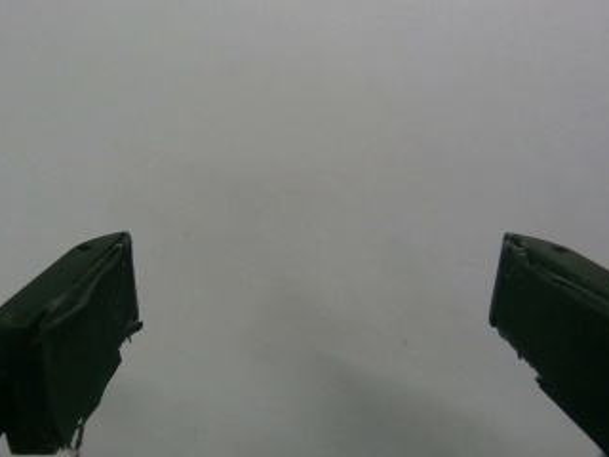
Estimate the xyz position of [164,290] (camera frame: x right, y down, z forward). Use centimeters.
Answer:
(-5.2, 2.3, 15.0)

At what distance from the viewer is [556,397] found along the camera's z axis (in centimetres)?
7.9

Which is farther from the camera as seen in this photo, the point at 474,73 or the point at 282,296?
the point at 474,73

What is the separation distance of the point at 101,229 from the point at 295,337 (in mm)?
90

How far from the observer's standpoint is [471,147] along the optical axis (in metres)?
0.209

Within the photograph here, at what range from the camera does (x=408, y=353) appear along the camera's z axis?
5.76 inches

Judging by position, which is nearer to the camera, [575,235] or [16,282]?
[16,282]

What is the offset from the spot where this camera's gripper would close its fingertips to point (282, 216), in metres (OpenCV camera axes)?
(-0.011, -0.012, 0.062)

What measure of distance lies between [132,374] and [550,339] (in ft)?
0.389

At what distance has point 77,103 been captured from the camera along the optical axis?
0.205 meters

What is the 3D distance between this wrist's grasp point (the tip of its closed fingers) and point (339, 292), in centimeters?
4.9

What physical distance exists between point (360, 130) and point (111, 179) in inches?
4.76

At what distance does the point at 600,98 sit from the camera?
244mm

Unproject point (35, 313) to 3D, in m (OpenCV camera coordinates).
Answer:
(-0.041, 0.013, 0.060)

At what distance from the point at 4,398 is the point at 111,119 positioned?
17.0cm

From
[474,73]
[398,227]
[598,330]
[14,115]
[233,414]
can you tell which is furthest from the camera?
[474,73]

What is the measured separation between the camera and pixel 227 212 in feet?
0.567

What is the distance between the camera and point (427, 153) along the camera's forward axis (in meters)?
0.204

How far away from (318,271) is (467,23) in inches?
8.59

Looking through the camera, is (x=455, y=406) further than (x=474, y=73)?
No

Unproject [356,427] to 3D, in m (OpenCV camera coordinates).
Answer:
(0.016, 0.063, 0.131)

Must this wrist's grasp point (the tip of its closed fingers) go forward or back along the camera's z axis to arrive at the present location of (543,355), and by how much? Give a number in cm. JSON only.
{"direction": "back", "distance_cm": 3.1}

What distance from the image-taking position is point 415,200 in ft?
0.610

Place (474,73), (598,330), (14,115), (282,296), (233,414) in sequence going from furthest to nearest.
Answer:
(474,73) > (14,115) > (282,296) > (233,414) > (598,330)

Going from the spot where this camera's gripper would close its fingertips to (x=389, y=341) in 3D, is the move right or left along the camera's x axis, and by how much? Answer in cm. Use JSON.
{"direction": "right", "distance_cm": 2.8}

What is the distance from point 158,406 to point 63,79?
0.184 m

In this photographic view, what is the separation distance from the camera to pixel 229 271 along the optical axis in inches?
6.20
